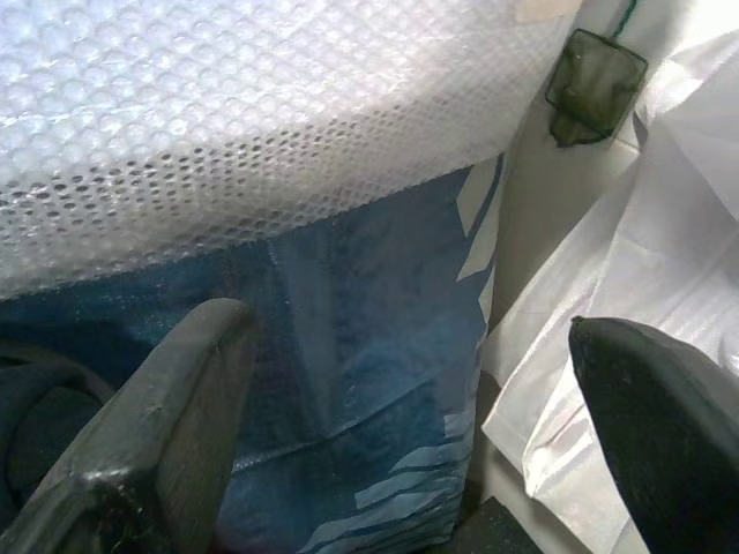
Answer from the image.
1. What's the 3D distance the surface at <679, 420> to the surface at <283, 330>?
Around 11.1 in.
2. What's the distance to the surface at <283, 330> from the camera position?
About 12.8 in.
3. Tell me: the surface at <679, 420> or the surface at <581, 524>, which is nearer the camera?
The surface at <679, 420> is nearer.
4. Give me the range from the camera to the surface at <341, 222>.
12.3 in, roughly.
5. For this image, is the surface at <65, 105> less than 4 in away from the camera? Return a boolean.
False
